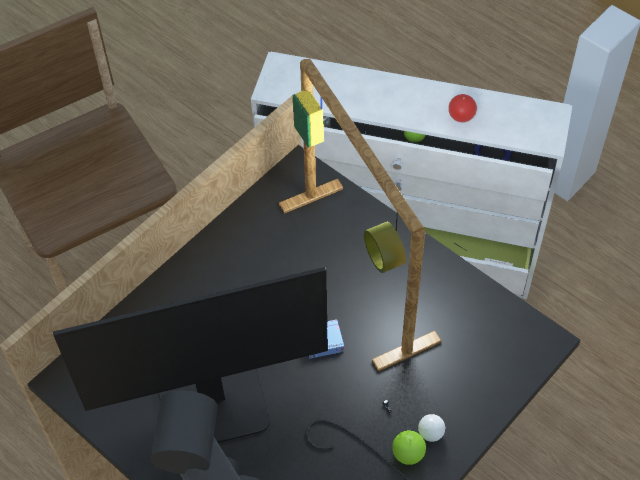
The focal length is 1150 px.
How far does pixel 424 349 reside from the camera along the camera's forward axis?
256.2 cm

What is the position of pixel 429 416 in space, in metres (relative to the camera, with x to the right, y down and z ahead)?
(0.230, 0.371, 2.423)

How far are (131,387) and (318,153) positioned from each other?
1103 mm

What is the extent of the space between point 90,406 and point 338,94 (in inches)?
48.14

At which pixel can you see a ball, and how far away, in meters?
[431, 427], 2.406 meters

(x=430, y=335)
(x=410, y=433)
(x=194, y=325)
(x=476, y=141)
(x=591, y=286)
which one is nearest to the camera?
(x=194, y=325)

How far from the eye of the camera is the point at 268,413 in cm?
248.0

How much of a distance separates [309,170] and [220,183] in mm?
211

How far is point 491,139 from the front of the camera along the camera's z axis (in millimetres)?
3072

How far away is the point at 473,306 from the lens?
2.630m

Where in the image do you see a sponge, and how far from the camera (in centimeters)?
(308,118), 243.6 centimeters

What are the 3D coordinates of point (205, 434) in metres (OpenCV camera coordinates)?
(-0.201, 0.341, 2.024)

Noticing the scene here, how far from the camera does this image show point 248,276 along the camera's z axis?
2.685 m

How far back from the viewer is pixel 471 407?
2.489m

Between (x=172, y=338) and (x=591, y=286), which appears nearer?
(x=172, y=338)

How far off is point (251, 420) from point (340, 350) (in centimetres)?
25.6

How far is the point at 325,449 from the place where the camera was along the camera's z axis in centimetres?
243.6

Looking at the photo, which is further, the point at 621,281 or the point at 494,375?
the point at 621,281

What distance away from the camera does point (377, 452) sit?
2428 mm
